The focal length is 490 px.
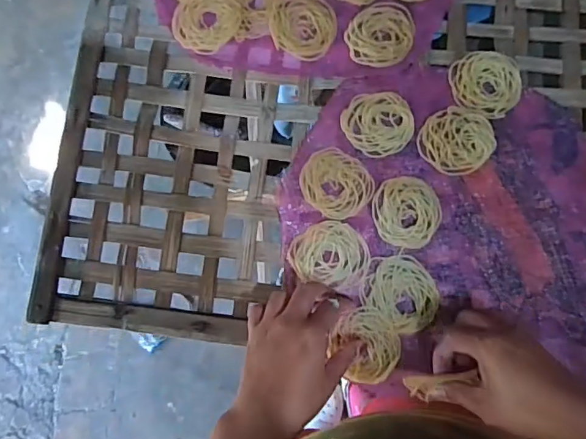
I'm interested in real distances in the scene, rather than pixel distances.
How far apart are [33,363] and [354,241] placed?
1245 millimetres

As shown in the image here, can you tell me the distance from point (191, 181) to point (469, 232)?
0.283 m

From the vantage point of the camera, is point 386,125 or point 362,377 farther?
point 386,125

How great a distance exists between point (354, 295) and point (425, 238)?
90 millimetres

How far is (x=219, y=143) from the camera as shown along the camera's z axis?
1.667ft

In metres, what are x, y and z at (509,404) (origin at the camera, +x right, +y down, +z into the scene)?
(0.166, 0.142, 0.374)

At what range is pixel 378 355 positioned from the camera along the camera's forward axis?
0.450 metres

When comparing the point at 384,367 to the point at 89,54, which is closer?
the point at 384,367

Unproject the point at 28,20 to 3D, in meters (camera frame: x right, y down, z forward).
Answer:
(-0.866, -0.652, 1.600)

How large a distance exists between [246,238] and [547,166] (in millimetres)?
313

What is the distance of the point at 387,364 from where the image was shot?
0.448 metres

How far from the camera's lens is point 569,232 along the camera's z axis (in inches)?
18.78

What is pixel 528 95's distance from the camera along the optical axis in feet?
1.670

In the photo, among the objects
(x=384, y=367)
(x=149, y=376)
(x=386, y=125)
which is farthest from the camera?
(x=149, y=376)

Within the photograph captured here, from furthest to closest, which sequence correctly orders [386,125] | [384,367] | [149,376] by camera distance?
[149,376] → [386,125] → [384,367]

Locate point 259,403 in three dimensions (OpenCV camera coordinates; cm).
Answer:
(-2.5, 14.2, 37.6)

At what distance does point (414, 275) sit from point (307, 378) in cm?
15.3

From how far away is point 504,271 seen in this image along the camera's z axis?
47.0 centimetres

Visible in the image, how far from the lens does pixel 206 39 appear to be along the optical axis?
0.531 meters

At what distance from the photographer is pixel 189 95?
523mm

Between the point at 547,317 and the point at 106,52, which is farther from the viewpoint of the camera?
the point at 106,52

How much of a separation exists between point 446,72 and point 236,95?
22.4 cm

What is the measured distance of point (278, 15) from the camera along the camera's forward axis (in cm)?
53.5
